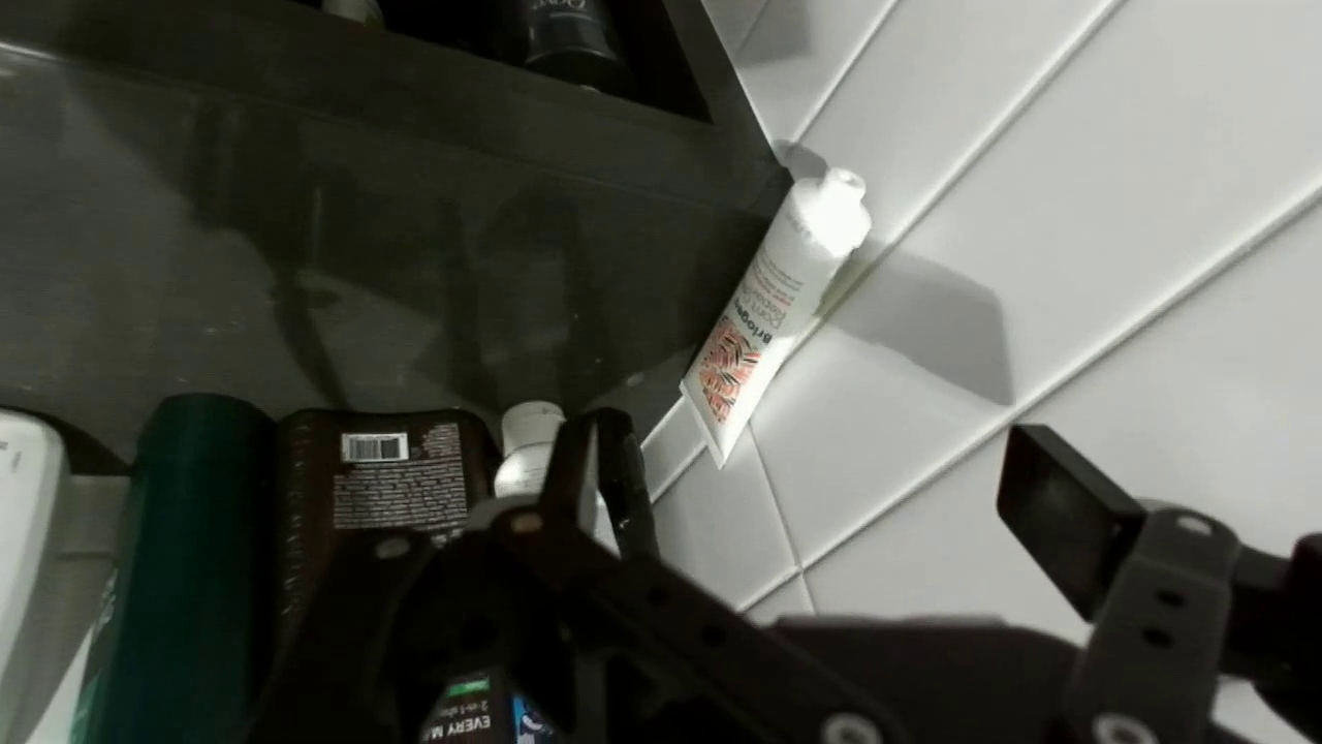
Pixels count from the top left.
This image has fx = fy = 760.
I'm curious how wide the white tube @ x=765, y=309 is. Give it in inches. About 1.2 in.
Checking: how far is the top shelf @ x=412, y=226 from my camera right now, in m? About 0.238 m.
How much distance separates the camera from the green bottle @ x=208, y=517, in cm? About 25.5 cm.
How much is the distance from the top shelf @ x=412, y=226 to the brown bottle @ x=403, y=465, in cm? About 10.7 cm.
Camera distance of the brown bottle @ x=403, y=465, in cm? About 30.1 cm.
